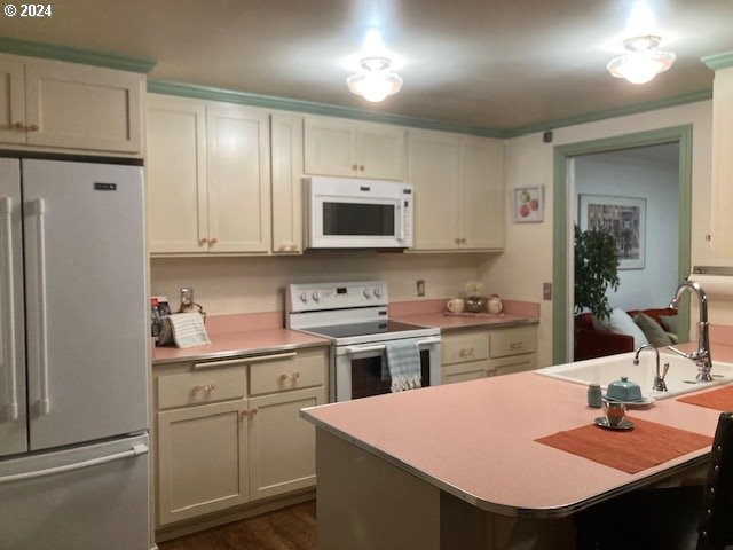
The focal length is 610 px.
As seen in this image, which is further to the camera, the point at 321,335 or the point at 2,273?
the point at 321,335

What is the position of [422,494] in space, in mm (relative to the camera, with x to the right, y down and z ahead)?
(134, 528, 1462)

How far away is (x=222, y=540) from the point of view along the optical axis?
113 inches

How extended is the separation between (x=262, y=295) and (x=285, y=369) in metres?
0.71

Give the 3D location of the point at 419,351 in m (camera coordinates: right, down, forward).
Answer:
(0.31, 0.44, 3.50)

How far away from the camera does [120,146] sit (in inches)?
99.7

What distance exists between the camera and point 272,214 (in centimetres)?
337

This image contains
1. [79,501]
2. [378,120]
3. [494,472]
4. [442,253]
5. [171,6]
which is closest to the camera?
[494,472]

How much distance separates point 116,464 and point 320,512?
108 centimetres

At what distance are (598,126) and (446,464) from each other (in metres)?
3.02

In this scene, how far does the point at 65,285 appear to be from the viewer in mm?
2363

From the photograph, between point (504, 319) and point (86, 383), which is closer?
point (86, 383)

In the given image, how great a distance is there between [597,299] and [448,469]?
393 centimetres

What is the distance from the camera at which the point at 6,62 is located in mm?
2312

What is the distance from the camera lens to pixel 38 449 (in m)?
2.36

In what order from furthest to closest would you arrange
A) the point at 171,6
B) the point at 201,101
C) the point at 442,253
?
the point at 442,253 → the point at 201,101 → the point at 171,6

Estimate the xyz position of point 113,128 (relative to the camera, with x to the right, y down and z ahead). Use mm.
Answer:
(-1047, -605, 2516)

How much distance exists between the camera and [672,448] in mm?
1518

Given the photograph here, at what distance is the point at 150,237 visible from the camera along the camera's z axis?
9.82 feet

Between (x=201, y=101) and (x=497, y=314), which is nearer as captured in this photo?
(x=201, y=101)

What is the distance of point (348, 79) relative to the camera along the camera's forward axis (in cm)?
263

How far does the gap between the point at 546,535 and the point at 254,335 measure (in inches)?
82.5

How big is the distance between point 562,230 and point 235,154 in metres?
2.19
